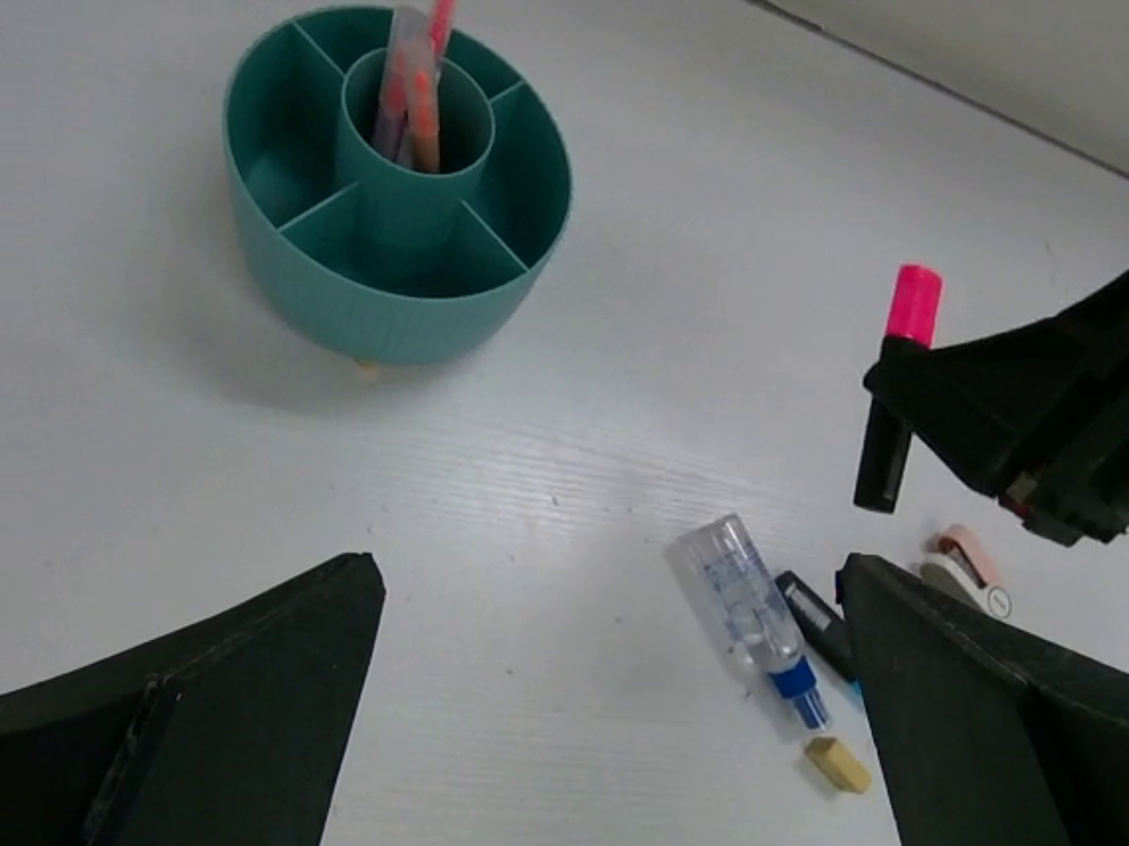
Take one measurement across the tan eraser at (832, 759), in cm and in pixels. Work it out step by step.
Actual size ≈ 3.9 cm
Endpoints: (813, 740), (864, 791)
Size in pixels = √((864 - 813)² + (791 - 740)²) = 72 px
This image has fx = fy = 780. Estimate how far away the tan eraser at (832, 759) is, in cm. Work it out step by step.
Distance from the camera = focal length · actual size / size in pixels = 780 · 3.9 / 72 = 42.2 cm
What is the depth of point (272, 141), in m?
0.363
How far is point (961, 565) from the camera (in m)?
0.500
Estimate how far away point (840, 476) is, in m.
0.507
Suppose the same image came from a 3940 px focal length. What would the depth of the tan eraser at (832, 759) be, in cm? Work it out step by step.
Distance from the camera = focal length · actual size / size in pixels = 3940 · 3.9 / 72 = 213.4 cm
